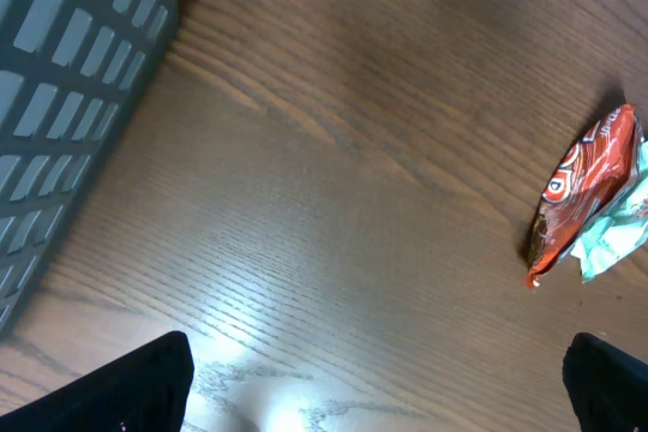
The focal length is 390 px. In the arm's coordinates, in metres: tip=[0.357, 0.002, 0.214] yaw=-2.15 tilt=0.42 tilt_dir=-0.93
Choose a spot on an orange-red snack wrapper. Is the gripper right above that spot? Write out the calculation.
Orange-red snack wrapper: at (597, 172)
Going straight down, the gripper lands at: (334, 240)
Gap right in the picture ≈ 0.207 m
Gap up in the picture ≈ 0.058 m
Picture right, in the arm's axes = (cos(yaw), sin(yaw)) = (cos(-2.15), sin(-2.15)) = (-0.547, -0.837)
Picture up, in the arm's axes = (-sin(yaw), cos(yaw)) = (0.837, -0.547)
Move = gap right * picture right + gap up * picture up = 0.207 * (-0.547, -0.837) + 0.058 * (0.837, -0.547) = (-0.065, -0.205) m
Target = tip + move = (0.357, 0.002) + (-0.065, -0.205) = (0.292, -0.203) m
Distance to move = sqrt((-0.065)^2 + (-0.205)^2) = 0.215 m
Lined up (within 0.02 m)? 0.215 >= 0.02, so no
